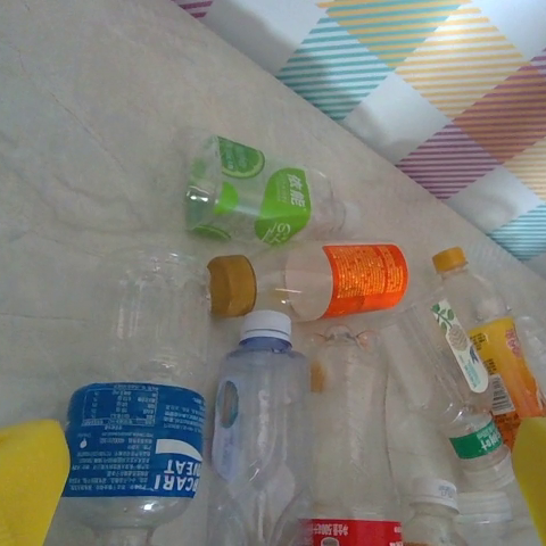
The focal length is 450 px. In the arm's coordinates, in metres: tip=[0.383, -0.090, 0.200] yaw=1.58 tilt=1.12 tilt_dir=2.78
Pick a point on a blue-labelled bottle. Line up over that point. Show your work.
Blue-labelled bottle: at (134, 435)
Where the gripper would land: (107, 490)
Gap right in the picture: about 0.006 m
Gap up in the picture: about 0.021 m
Picture right, in the arm's axes = (cos(yaw), sin(yaw)) = (cos(1.58), sin(1.58)) = (-0.009, 1.000)
Picture up, in the arm's axes = (-sin(yaw), cos(yaw)) = (-1.000, -0.009)
Move = gap right * picture right + gap up * picture up = 0.006 * (-0.009, 1.000) + 0.021 * (-1.000, -0.009) = (-0.021, 0.006) m
Goal = tip + move = (0.383, -0.090) + (-0.021, 0.006) = (0.362, -0.084) m
Distance to move = sqrt((-0.021)^2 + 0.006^2) = 0.022 m
Lined up already (within 0.02 m)? 0.022 >= 0.02, so no
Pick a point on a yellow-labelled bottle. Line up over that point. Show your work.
Yellow-labelled bottle: at (480, 307)
Where the gripper would land: (107, 490)
Gap right in the picture: about 0.311 m
Gap up in the picture: about 0.169 m
Picture right, in the arm's axes = (cos(yaw), sin(yaw)) = (cos(1.58), sin(1.58)) = (-0.009, 1.000)
Picture up, in the arm's axes = (-sin(yaw), cos(yaw)) = (-1.000, -0.009)
Move = gap right * picture right + gap up * picture up = 0.311 * (-0.009, 1.000) + 0.169 * (-1.000, -0.009) = (-0.172, 0.309) m
Goal = tip + move = (0.383, -0.090) + (-0.172, 0.309) = (0.211, 0.219) m
Distance to move = sqrt((-0.172)^2 + 0.309^2) = 0.354 m
Lined up already (within 0.02 m)? 0.354 >= 0.02, so no
